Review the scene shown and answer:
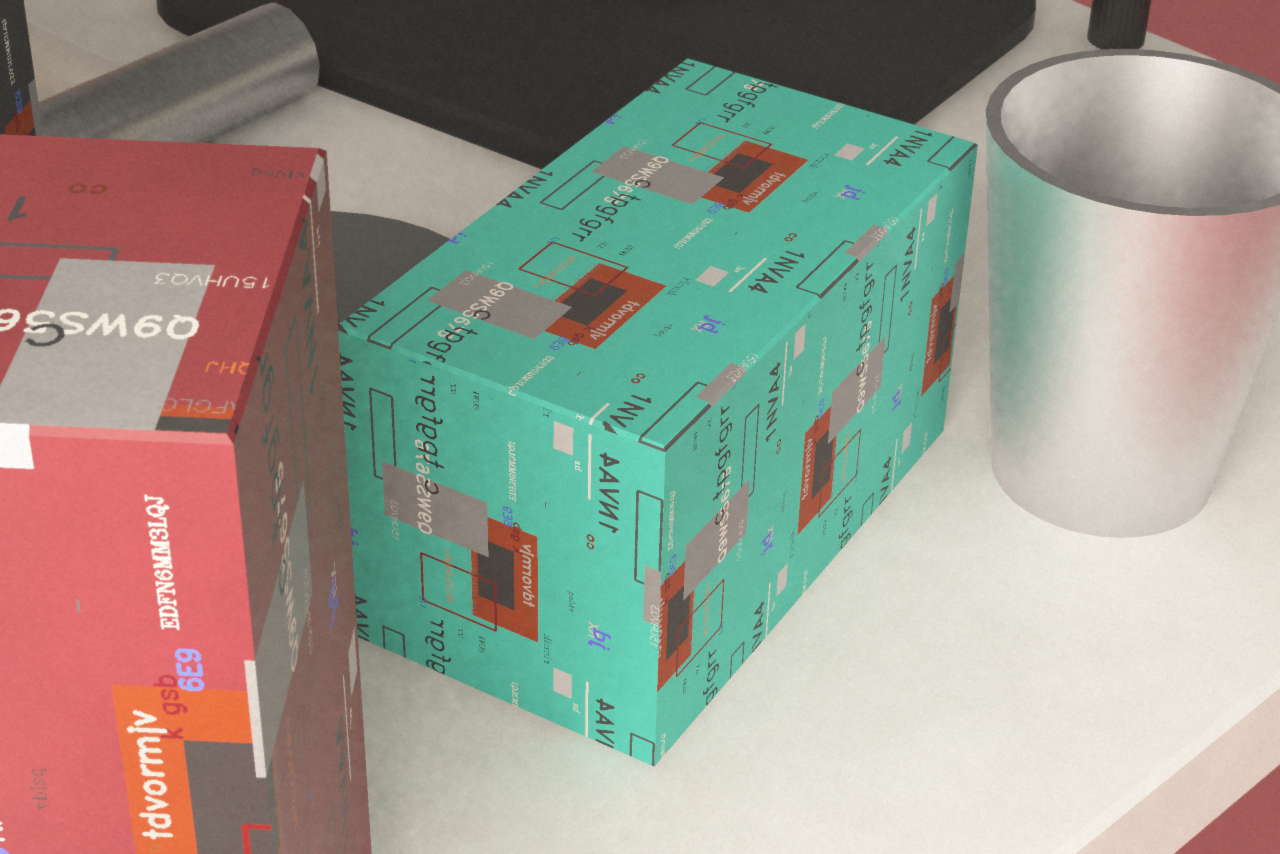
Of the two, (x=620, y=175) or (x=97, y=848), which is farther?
(x=620, y=175)

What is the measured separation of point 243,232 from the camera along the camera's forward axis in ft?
0.892

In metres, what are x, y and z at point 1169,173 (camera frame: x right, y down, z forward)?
(0.113, -0.054, 0.501)

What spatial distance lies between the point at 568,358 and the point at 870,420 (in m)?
0.089

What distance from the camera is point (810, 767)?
0.437 m

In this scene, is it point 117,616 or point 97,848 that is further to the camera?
point 97,848

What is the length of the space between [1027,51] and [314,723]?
0.434m

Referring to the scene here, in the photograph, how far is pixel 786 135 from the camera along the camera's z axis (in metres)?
0.481

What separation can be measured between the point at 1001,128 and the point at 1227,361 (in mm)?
65

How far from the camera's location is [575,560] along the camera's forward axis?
1.372 feet

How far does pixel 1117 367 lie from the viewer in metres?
0.464

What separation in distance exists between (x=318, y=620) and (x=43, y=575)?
0.178 ft

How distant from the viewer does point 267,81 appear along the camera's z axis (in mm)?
621

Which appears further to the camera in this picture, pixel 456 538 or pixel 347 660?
pixel 456 538

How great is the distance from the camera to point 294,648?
0.282m

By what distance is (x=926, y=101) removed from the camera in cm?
63.8

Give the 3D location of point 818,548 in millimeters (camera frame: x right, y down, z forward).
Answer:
(36, 25, 476)
